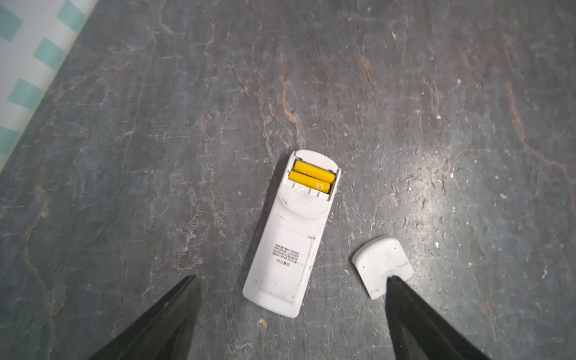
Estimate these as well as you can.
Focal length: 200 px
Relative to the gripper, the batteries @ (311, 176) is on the right.
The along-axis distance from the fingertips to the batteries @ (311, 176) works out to 125 millimeters.
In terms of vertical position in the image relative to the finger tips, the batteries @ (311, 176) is further up.
